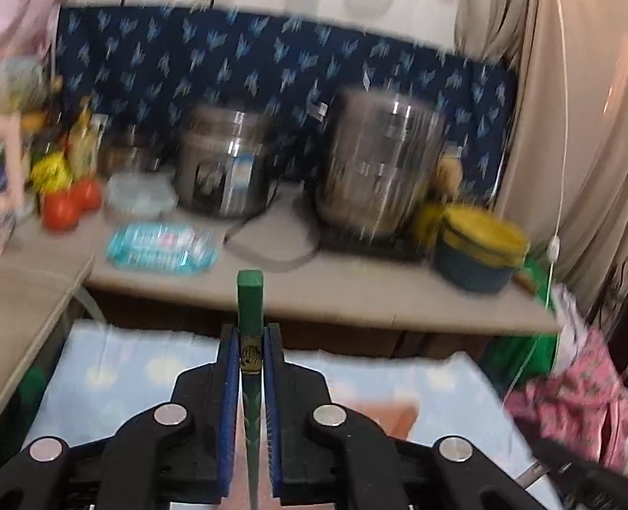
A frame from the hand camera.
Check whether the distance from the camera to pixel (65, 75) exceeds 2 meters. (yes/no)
No
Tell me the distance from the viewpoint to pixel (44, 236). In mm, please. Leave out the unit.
692
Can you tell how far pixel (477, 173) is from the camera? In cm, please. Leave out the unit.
117.1
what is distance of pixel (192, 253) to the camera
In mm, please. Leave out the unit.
733
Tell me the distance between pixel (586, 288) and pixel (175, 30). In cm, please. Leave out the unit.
160.7
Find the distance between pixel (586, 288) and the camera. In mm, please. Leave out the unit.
1251
